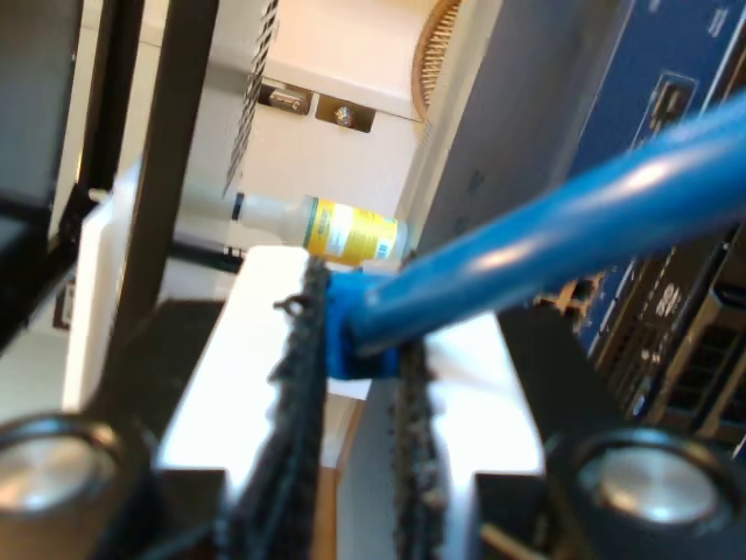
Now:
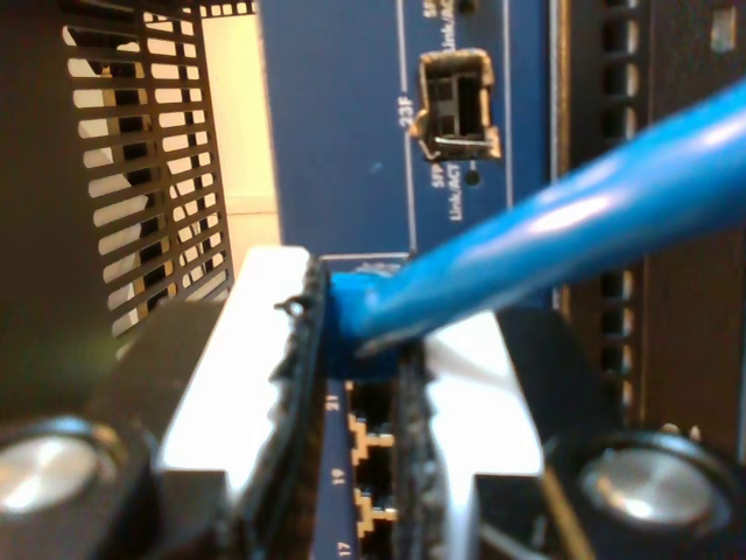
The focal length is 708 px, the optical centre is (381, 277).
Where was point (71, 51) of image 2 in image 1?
out of view
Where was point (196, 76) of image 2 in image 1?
out of view
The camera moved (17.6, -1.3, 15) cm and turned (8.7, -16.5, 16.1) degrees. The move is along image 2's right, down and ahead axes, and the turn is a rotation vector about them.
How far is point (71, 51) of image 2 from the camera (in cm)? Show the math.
Match in image 1: out of view, so can't triangulate
Depth ≈ 33.0 cm
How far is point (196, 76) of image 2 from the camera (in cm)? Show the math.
Match in image 1: out of view, so can't triangulate
Depth ≈ 48.9 cm
